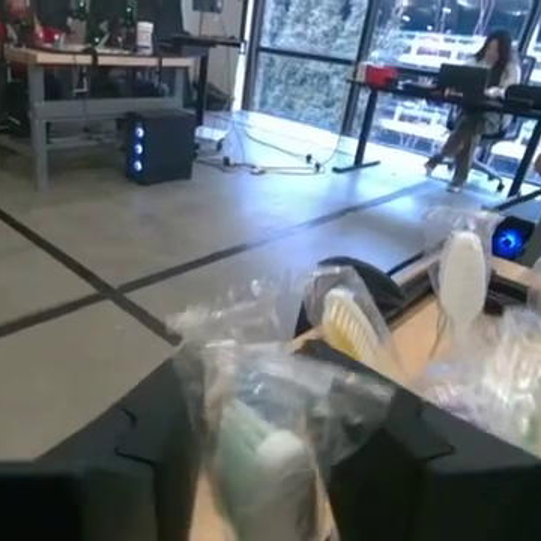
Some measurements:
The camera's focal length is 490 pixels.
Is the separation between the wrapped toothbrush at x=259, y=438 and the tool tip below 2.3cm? no
